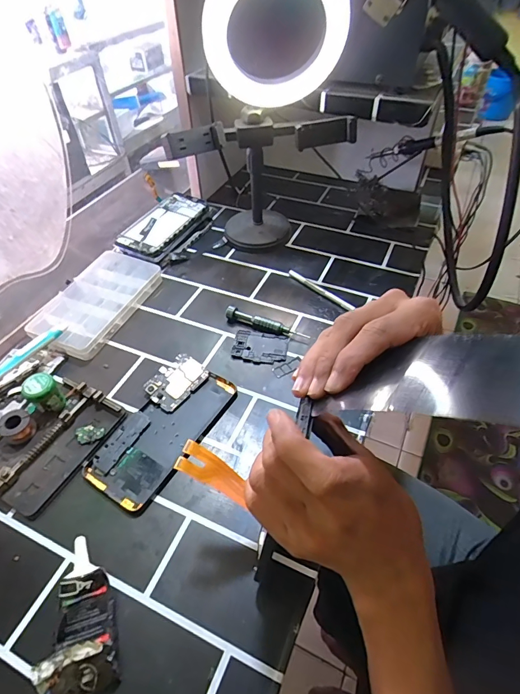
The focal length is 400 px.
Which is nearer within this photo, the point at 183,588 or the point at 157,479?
the point at 183,588

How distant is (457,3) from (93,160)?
175.8 cm

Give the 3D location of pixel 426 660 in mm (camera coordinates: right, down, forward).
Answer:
(100, 188, 237)

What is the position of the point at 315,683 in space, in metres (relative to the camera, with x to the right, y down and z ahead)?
(0.111, 0.670, 0.787)

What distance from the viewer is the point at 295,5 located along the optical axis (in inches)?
16.16

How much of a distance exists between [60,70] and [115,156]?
1.150 ft

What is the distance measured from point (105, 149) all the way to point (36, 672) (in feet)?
6.425

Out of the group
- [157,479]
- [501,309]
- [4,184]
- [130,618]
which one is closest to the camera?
[130,618]

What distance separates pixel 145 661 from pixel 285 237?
546 mm

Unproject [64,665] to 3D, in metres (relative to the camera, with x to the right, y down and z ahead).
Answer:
(-0.131, 0.213, 0.265)

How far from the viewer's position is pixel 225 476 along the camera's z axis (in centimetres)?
29.2

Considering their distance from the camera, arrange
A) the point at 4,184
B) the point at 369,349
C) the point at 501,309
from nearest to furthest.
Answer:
1. the point at 369,349
2. the point at 4,184
3. the point at 501,309

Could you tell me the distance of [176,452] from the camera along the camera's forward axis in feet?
1.295

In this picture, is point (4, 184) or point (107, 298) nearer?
point (4, 184)

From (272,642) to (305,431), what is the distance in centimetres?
18.5

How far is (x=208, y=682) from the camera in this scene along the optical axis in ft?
0.904

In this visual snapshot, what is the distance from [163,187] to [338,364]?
2.266ft

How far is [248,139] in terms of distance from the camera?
1.738ft

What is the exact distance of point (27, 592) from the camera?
1.042ft

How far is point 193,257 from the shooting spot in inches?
24.21

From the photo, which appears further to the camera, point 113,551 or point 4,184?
point 4,184

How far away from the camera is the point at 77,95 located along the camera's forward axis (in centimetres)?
163.4

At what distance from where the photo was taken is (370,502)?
8.09 inches
